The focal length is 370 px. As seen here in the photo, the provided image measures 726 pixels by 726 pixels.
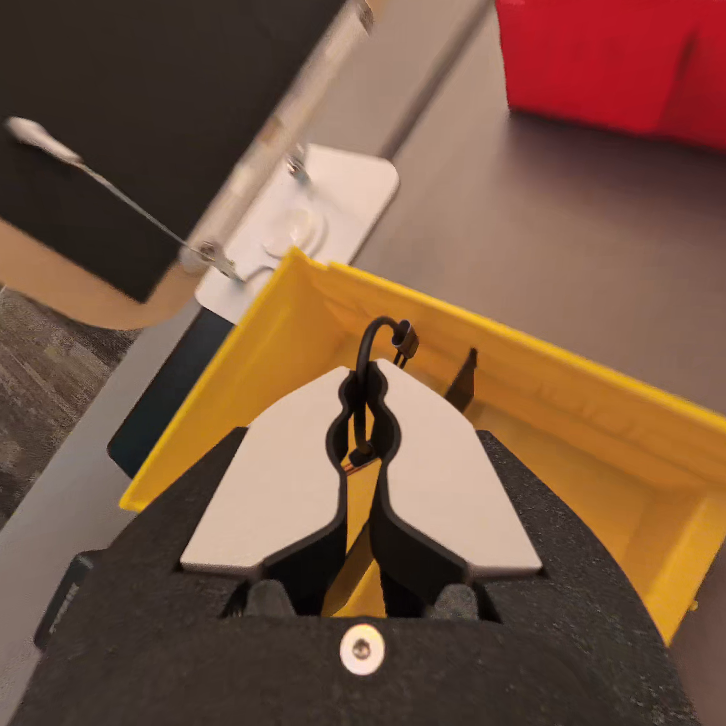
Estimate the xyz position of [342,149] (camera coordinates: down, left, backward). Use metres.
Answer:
(-0.238, 0.023, -0.440)

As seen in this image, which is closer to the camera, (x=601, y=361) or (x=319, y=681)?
(x=319, y=681)

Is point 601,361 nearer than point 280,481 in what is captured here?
No

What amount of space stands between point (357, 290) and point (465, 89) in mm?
301

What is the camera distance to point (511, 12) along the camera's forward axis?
11.88 inches

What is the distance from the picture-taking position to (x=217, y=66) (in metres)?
0.23

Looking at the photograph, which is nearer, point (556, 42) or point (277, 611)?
point (277, 611)

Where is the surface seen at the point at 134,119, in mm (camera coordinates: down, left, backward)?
(-130, 125, -213)

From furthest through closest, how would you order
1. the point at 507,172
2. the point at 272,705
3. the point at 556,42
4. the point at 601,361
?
1. the point at 507,172
2. the point at 556,42
3. the point at 601,361
4. the point at 272,705

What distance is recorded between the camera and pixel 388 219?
1.255 feet

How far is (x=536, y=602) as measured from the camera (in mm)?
55

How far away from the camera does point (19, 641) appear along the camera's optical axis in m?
0.34

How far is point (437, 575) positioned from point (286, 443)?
0.04 m

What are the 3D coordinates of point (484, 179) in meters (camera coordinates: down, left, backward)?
(-0.169, -0.114, -0.360)

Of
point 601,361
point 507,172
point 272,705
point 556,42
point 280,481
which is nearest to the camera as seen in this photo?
point 272,705

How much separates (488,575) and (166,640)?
5.1cm

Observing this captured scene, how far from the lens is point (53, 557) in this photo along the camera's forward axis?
1.200ft

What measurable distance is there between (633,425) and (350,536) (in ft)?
0.66

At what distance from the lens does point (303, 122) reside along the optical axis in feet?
0.84

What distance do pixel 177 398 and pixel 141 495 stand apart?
0.16 m

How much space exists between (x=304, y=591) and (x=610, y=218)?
1.164 feet

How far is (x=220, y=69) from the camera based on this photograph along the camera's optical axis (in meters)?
0.23

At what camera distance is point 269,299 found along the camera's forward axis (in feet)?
0.86
